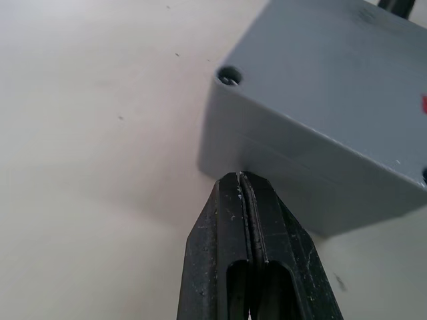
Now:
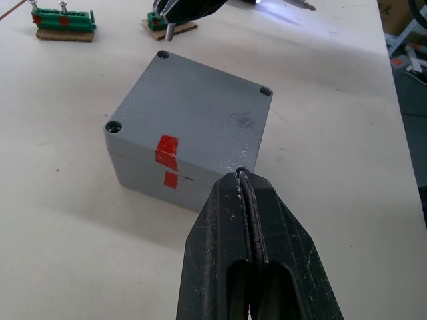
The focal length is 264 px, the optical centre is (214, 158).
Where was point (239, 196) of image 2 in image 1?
on the gripper
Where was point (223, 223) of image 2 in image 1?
on the gripper
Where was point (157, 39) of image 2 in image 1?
out of view
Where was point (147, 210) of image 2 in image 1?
hidden
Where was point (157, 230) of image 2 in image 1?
hidden
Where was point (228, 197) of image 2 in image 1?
on the gripper
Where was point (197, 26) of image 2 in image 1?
out of view
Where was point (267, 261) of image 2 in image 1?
on the gripper
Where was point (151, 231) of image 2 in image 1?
hidden
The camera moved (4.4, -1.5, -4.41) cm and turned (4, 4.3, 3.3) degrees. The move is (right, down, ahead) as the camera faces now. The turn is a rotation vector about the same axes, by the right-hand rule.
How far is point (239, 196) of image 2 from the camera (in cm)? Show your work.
In image 1: it moves with the camera, so can't triangulate
Estimated depth ~ 7.5 cm
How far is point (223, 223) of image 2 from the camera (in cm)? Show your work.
In image 1: it moves with the camera, so can't triangulate
Estimated depth ~ 6.5 cm
